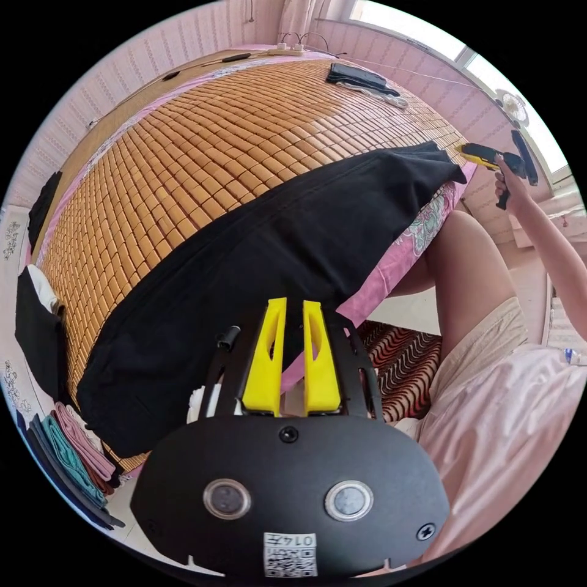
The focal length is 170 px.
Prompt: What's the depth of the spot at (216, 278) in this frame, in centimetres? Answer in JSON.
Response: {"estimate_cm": 20.3}

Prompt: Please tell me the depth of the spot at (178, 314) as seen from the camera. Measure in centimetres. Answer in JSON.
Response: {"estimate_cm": 19.8}

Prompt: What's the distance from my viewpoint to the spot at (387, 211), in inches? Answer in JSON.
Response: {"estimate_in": 9.0}

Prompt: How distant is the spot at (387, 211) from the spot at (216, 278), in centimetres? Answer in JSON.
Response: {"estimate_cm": 27.3}

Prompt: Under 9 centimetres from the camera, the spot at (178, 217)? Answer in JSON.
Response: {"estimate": false}

